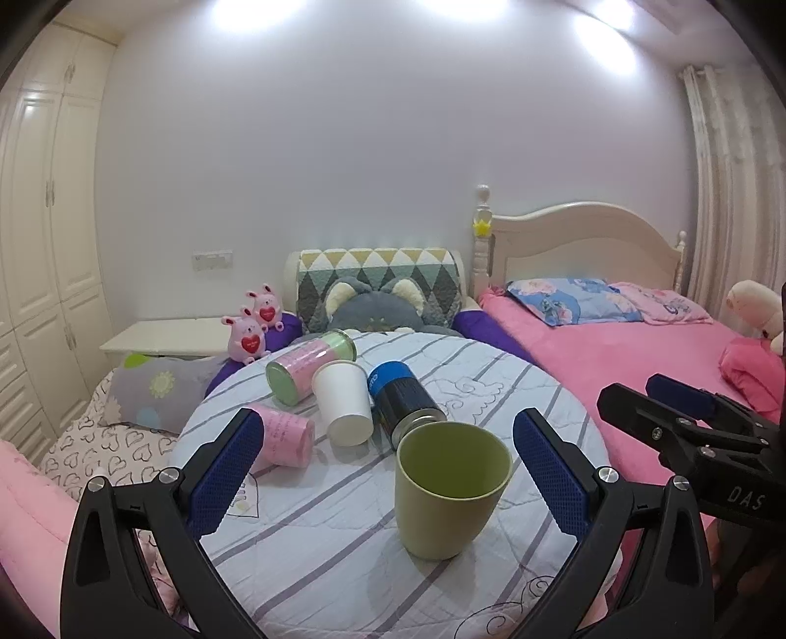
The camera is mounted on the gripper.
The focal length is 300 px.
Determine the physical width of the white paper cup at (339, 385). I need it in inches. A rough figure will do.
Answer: That'd be about 2 in.
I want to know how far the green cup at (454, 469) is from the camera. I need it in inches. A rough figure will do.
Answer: It's about 8 in away.
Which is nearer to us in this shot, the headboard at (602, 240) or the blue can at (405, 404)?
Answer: The blue can, by the look of it.
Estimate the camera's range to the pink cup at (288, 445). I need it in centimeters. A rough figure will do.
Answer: Somewhere near 26 cm.
